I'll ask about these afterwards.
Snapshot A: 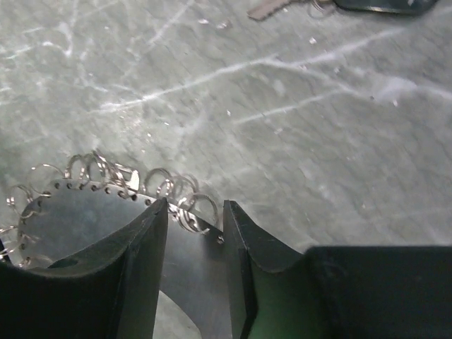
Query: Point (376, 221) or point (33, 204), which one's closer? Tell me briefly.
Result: Point (376, 221) is closer.
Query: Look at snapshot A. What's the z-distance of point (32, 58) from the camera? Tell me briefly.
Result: The camera is 20.1 cm from point (32, 58).
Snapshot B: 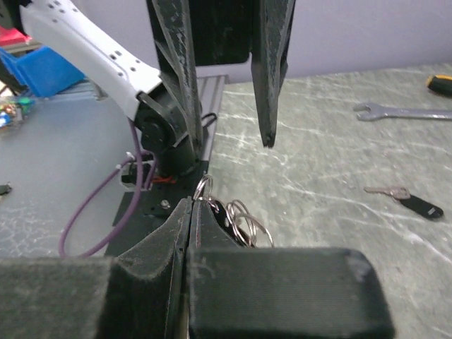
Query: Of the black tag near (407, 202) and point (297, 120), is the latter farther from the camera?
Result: Yes
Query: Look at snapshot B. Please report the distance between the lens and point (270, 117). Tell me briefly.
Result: Maybe 14.9 cm.
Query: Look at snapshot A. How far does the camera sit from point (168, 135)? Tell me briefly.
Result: I'd estimate 18.1 cm.
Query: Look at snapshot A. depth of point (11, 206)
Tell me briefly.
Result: Depth: 20.7 cm.
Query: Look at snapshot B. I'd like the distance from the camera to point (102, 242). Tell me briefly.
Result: Somewhere near 39.9 cm.
